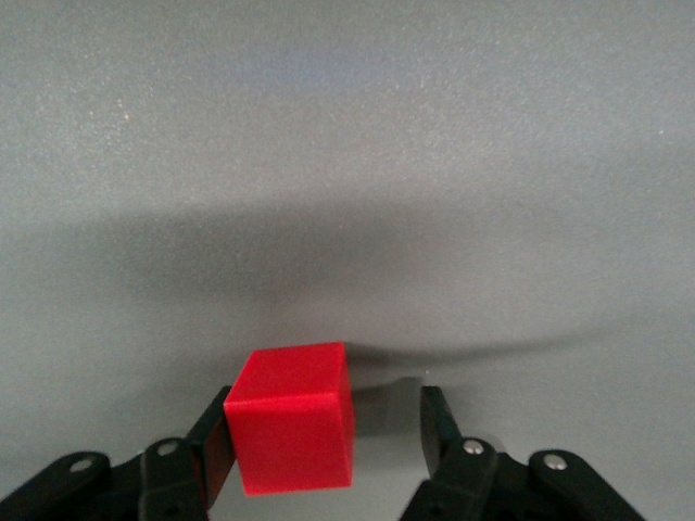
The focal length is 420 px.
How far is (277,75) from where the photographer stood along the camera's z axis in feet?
0.434

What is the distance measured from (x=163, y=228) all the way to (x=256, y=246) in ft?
0.108

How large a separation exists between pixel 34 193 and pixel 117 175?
0.100ft

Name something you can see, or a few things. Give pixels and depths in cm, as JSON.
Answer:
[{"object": "red cube", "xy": [292, 417], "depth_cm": 12.1}]

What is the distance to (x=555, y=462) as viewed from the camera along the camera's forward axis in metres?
0.101

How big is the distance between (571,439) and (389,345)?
8.1cm

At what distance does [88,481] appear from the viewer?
98 millimetres

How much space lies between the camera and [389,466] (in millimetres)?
165

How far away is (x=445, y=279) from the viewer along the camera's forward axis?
147mm

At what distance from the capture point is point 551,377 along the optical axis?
0.508 ft

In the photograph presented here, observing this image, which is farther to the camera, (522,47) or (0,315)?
(0,315)

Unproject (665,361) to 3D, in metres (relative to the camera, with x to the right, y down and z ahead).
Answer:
(0.115, 0.037, 0.153)

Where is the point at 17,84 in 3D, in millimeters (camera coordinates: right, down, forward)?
(-107, -57, 134)

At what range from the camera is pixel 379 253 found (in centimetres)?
14.5

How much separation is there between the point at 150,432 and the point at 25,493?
0.071 meters

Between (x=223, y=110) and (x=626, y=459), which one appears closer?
(x=223, y=110)

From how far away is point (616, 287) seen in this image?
0.146m
